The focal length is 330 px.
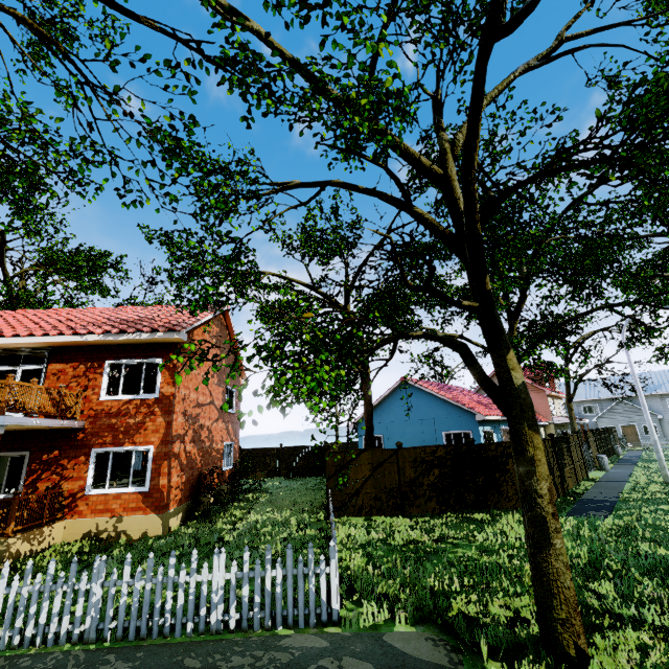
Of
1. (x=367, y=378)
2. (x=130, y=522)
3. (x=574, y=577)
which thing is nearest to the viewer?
(x=574, y=577)

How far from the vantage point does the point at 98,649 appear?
519 cm

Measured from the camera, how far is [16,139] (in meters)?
6.54

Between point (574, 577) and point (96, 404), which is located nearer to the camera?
point (574, 577)

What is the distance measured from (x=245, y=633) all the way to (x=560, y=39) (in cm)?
1353

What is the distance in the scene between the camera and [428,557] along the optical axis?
8055 millimetres

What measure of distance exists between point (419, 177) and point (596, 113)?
11.3m

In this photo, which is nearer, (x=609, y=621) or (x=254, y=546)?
(x=609, y=621)

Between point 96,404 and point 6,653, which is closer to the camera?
point 6,653

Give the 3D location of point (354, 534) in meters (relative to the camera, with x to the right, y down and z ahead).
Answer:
(0.62, 6.10, 10.19)

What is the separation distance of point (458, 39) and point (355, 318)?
6278mm

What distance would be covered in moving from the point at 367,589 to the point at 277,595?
1.92 metres

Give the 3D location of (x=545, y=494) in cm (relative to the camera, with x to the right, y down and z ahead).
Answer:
(320, 243, 507)

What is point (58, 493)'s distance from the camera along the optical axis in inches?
411

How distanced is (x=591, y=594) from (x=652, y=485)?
15.5 meters

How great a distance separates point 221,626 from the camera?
5477 millimetres

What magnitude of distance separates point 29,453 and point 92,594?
8.24 metres

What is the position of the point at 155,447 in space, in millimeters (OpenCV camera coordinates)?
(-6042, 3822, 11273)

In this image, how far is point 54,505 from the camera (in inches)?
405

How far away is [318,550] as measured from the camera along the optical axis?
8789 mm

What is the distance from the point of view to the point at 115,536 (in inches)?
412

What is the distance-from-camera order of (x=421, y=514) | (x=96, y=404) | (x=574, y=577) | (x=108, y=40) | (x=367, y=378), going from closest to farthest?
(x=108, y=40) → (x=574, y=577) → (x=96, y=404) → (x=421, y=514) → (x=367, y=378)

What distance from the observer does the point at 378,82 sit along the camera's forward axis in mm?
4379
